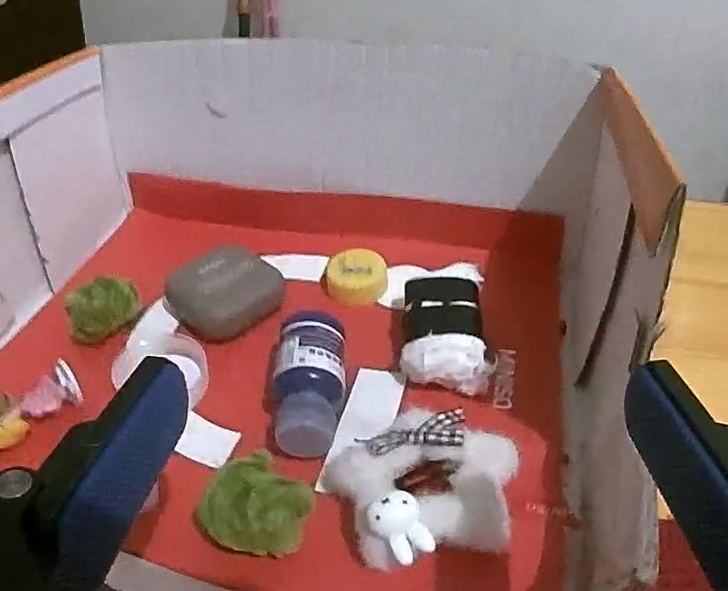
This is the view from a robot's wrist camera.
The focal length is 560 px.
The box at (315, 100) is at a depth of 0.251 metres.
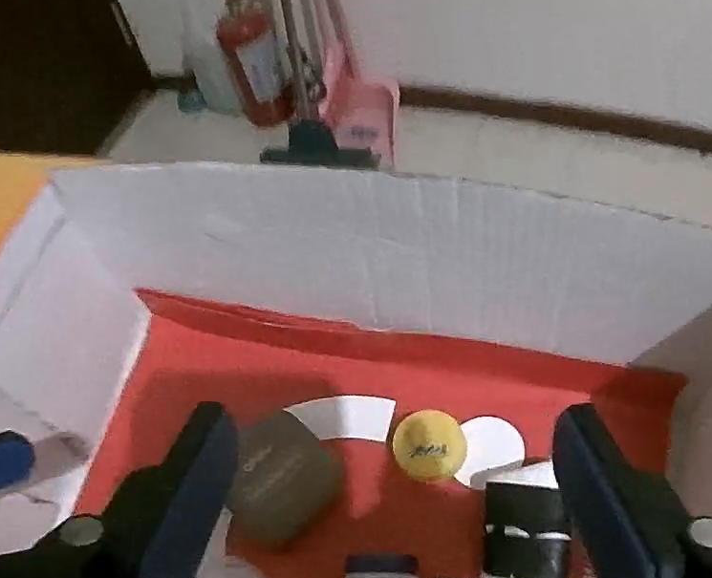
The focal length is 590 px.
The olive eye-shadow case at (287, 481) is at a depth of 0.216 metres.
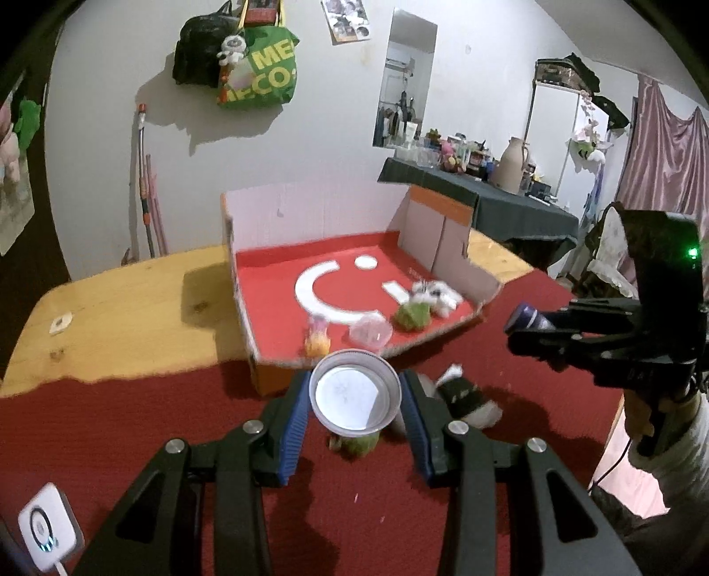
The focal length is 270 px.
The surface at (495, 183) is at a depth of 1.141 metres.
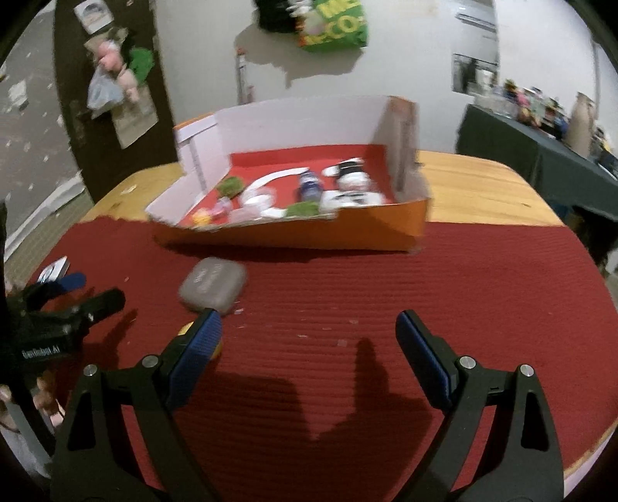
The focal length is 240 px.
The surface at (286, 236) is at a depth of 0.175 metres.
